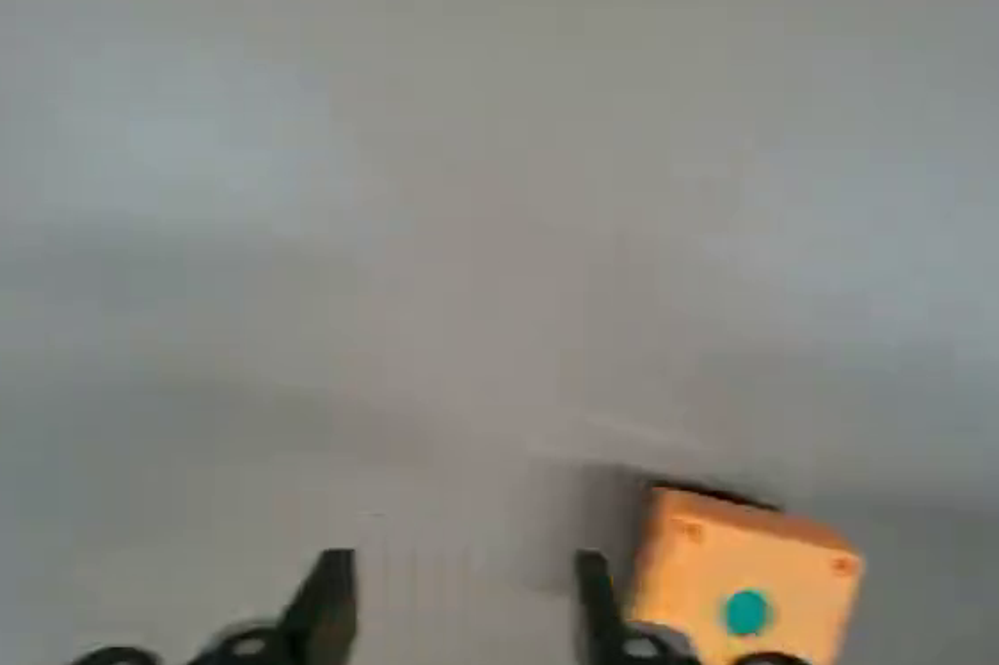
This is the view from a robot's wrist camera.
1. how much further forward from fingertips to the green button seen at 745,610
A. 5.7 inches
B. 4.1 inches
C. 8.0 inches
A
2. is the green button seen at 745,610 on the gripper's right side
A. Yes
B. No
A
